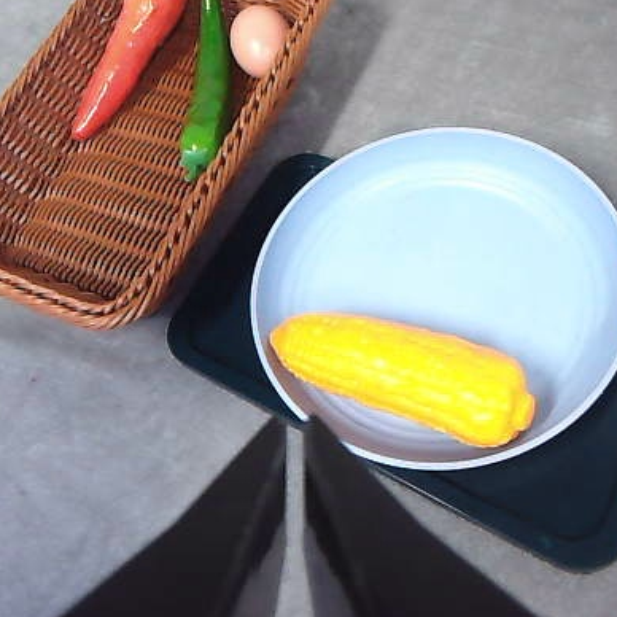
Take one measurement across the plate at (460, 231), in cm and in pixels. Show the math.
Real size ≈ 19.7 cm
Opposite edges: (291, 199), (600, 394)
Size in pixels = √((600 - 291)² + (394 - 199)²) = 365 px
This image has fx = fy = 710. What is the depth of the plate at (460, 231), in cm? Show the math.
Distance from the camera = focal length · real size / size in pixels = 710 · 19.7 / 365 = 38.3 cm
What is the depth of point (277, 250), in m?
0.42
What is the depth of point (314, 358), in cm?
36.2
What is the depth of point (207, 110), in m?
0.46
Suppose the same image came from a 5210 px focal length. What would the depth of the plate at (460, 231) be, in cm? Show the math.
Distance from the camera = focal length · real size / size in pixels = 5210 · 19.7 / 365 = 281.2 cm
